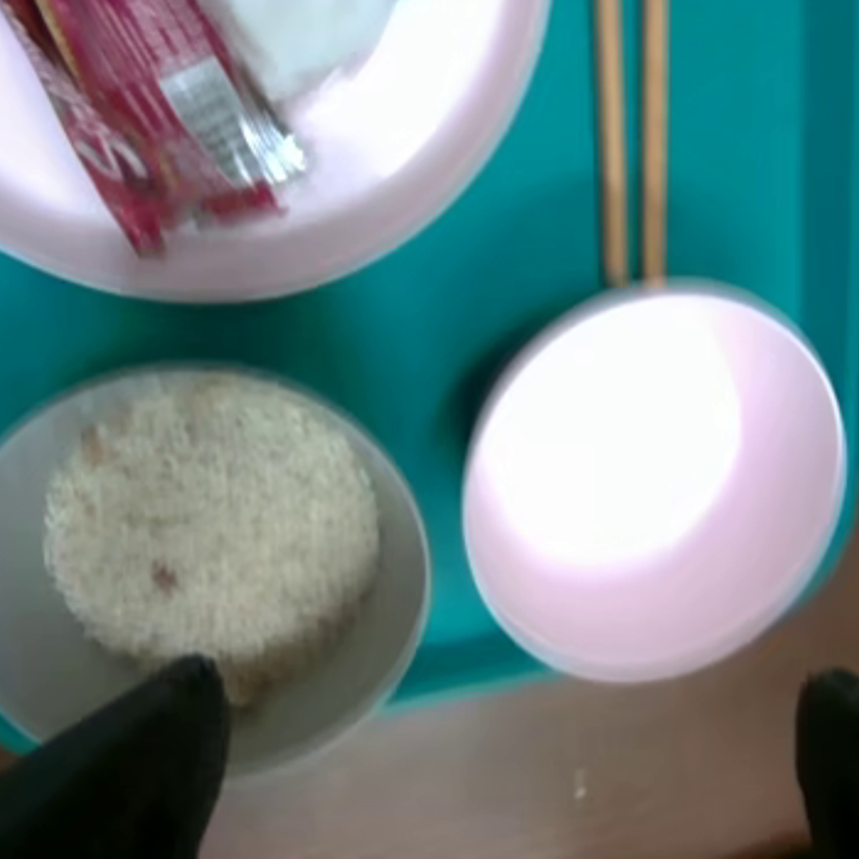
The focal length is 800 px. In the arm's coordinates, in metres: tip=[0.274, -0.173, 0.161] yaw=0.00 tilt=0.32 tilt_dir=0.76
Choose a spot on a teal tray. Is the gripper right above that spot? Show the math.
Teal tray: pixel (397, 340)
Where the gripper would land: (390, 399)
Offset right in the picture ~ 0.003 m
Offset up in the picture ~ 0.018 m
Picture right, in the arm's axes = (cos(yaw), sin(yaw)) = (cos(0.00), sin(0.00)) = (1.000, 0.000)
Picture up, in the arm's axes = (-sin(yaw), cos(yaw)) = (0.000, 1.000)
Move = offset right * picture right + offset up * picture up = 0.003 * (1.000, 0.000) + 0.018 * (0.000, 1.000) = (0.003, 0.018) m
Goal = tip + move = (0.274, -0.173) + (0.003, 0.018) = (0.277, -0.155) m
Distance to move = sqrt(0.003**2 + 0.018**2) = 0.018 m
Lined up (within 0.02 m)? 0.018 < 0.02, so yes
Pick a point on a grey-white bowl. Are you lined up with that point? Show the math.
Grey-white bowl: pixel (47, 675)
Where the gripper would land: (390, 399)
Offset right in the picture ~ -0.099 m
Offset up in the picture ~ -0.068 m
Picture right, in the arm's axes = (cos(yaw), sin(yaw)) = (cos(0.00), sin(0.00)) = (1.000, 0.000)
Picture up, in the arm's axes = (-sin(yaw), cos(yaw)) = (0.000, 1.000)
Move = offset right * picture right + offset up * picture up = -0.099 * (1.000, 0.000) + (-0.068) * (0.000, 1.000) = (-0.099, -0.068) m
Goal = tip + move = (0.274, -0.173) + (-0.099, -0.068) = (0.175, -0.241) m
Distance to move = sqrt((-0.099)**2 + (-0.068)**2) = 0.120 m
Lined up (within 0.02 m)? 0.120 >= 0.02, so no
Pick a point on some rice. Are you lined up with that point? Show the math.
Rice: pixel (210, 503)
Where the gripper would land: (390, 399)
Offset right in the picture ~ -0.055 m
Offset up in the picture ~ -0.027 m
Picture right, in the arm's axes = (cos(yaw), sin(yaw)) = (cos(0.00), sin(0.00)) = (1.000, 0.000)
Picture up, in the arm's axes = (-sin(yaw), cos(yaw)) = (0.000, 1.000)
Move = offset right * picture right + offset up * picture up = -0.055 * (1.000, 0.000) + (-0.027) * (0.000, 1.000) = (-0.055, -0.027) m
Goal = tip + move = (0.274, -0.173) + (-0.055, -0.027) = (0.219, -0.200) m
Distance to move = sqrt((-0.055)**2 + (-0.027)**2) = 0.061 m
Lined up (within 0.02 m)? 0.061 >= 0.02, so no
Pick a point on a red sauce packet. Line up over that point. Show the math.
Red sauce packet: pixel (183, 143)
Where the gripper would land: (390, 399)
Offset right in the picture ~ -0.053 m
Offset up in the picture ~ 0.074 m
Picture right, in the arm's axes = (cos(yaw), sin(yaw)) = (cos(0.00), sin(0.00)) = (1.000, 0.000)
Picture up, in the arm's axes = (-sin(yaw), cos(yaw)) = (0.000, 1.000)
Move = offset right * picture right + offset up * picture up = -0.053 * (1.000, 0.000) + 0.074 * (0.000, 1.000) = (-0.053, 0.074) m
Goal = tip + move = (0.274, -0.173) + (-0.053, 0.074) = (0.221, -0.099) m
Distance to move = sqrt((-0.053)**2 + 0.074**2) = 0.091 m
Lined up before moving (within 0.02 m)? 0.091 >= 0.02, so no
